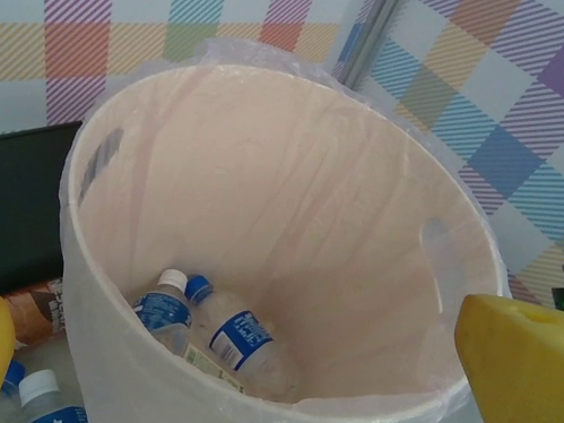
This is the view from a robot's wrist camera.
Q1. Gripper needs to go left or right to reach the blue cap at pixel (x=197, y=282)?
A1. That's left.

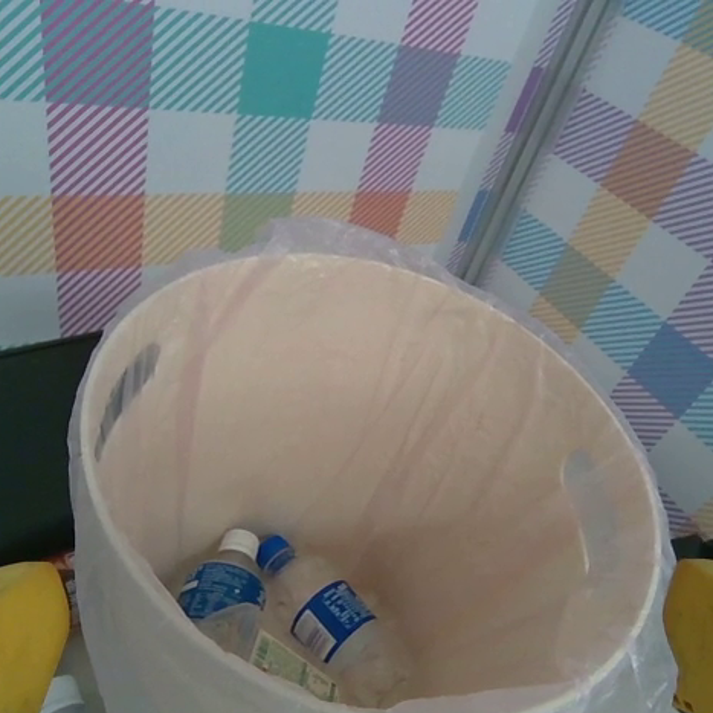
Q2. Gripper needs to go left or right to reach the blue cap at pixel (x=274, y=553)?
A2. That's left.

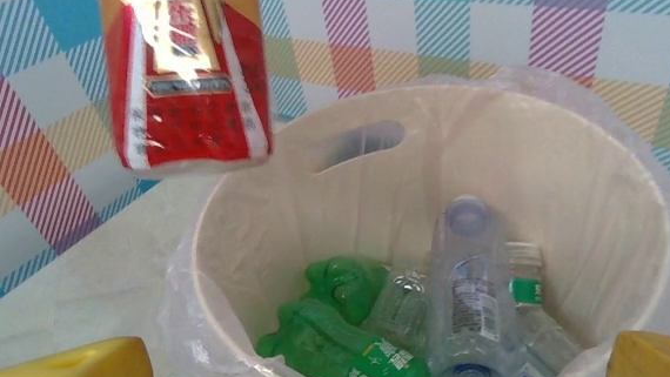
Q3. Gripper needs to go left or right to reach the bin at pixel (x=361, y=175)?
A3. That's left.

